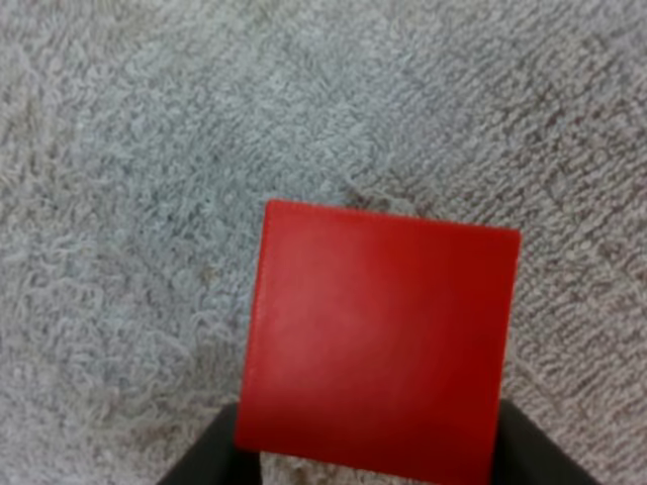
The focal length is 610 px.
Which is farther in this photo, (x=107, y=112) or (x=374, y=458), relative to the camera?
(x=107, y=112)

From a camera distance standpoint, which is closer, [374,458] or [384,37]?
[374,458]

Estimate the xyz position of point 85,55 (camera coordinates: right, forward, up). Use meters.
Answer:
(-0.054, 0.137, 0.044)

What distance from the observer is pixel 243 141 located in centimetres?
13.6

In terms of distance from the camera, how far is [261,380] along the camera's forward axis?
0.089 meters

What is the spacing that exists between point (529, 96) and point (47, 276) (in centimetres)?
11.4

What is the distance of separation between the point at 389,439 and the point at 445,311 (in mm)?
20

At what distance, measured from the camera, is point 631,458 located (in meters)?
0.134

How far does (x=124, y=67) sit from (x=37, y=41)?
20 mm

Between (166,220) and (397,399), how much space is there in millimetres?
75

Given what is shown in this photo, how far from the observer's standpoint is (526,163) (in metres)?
0.132

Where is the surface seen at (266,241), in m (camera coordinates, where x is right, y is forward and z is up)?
(-0.009, 0.089, 0.001)

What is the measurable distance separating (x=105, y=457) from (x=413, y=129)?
0.102m

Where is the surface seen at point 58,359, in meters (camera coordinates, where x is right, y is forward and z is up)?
(-0.063, 0.142, -0.025)

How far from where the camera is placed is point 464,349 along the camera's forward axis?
85mm

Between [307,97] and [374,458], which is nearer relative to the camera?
[374,458]

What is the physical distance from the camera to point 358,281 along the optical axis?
0.284 ft

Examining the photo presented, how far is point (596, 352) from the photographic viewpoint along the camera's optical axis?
0.133 meters

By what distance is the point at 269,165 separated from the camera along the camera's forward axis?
0.444ft

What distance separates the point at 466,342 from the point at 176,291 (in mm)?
76

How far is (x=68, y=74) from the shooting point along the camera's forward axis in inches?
5.41
